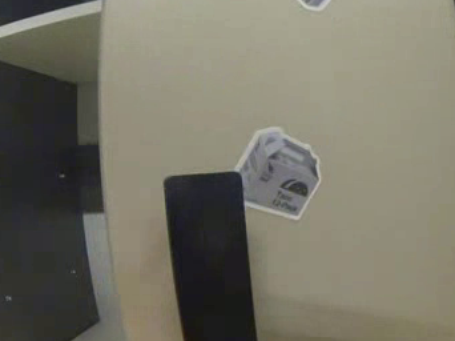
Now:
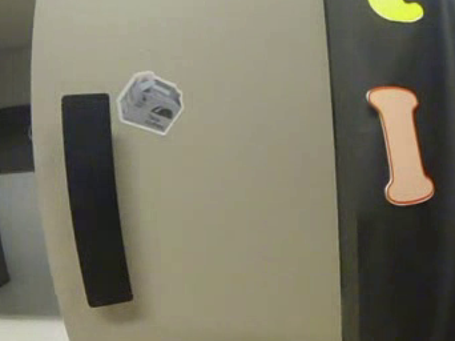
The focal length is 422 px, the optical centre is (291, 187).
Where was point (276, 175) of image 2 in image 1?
[428, 257]
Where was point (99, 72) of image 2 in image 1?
[204, 131]
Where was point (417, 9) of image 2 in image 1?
out of view
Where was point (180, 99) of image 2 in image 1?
[312, 165]
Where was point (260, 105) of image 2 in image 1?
[411, 171]
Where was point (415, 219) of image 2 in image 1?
out of view
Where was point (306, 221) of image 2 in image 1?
out of view
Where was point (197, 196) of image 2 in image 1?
[332, 286]
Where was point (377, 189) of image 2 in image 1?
out of view
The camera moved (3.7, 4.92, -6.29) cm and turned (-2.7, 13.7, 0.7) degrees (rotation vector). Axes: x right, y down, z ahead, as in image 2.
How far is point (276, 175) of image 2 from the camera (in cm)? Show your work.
Match in image 1: (428, 257)
Lens distortion: too large to triangulate
Depth ≈ 34.0 cm
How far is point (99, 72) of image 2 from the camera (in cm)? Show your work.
Match in image 1: (204, 131)
Lens distortion: too large to triangulate
Depth ≈ 27.4 cm
